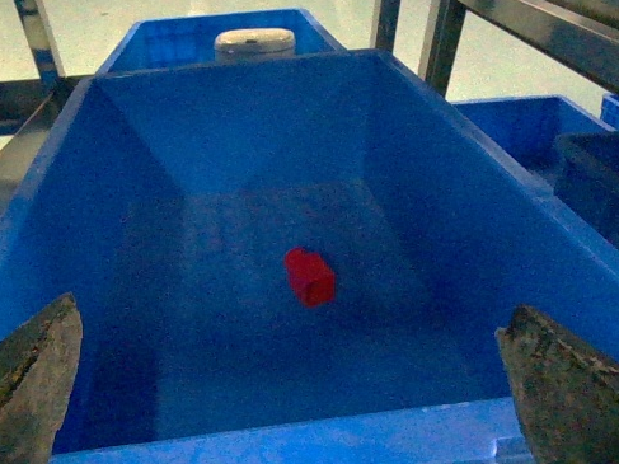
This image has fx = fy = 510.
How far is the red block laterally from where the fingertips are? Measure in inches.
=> right by 1.8 inches
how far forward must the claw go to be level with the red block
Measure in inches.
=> approx. 11.8 inches
